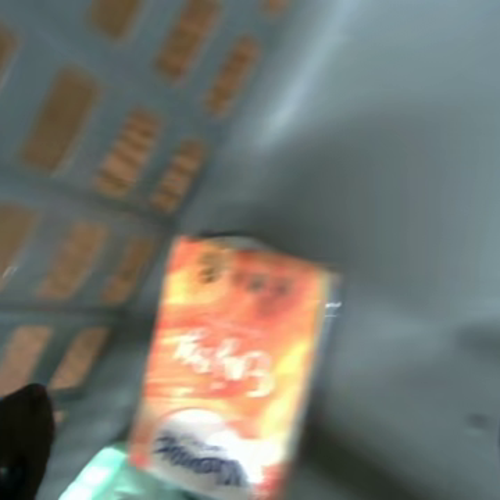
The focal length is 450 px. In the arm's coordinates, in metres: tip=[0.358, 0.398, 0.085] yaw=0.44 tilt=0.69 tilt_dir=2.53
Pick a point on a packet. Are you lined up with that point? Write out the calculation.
Packet: at (249, 306)
Where the gripper would land if lowered vertically: (341, 372)
Gap right in the image: about -0.020 m
Gap up in the image: about 0.023 m
Image right, in the arm's axes = (cos(yaw), sin(yaw)) = (cos(0.44), sin(0.44)) = (0.905, 0.426)
Image up, in the arm's axes = (-sin(yaw), cos(yaw)) = (-0.426, 0.905)
Move = gap right * image right + gap up * image up = -0.020 * (0.905, 0.426) + 0.023 * (-0.426, 0.905) = (-0.028, 0.012) m
New position = tip + move = (0.358, 0.398) + (-0.028, 0.012) = (0.330, 0.410) m
Length of the move = sqrt((-0.028)^2 + 0.012^2) = 0.030 m
Lined up (within 0.02 m)? 0.030 >= 0.02, so no
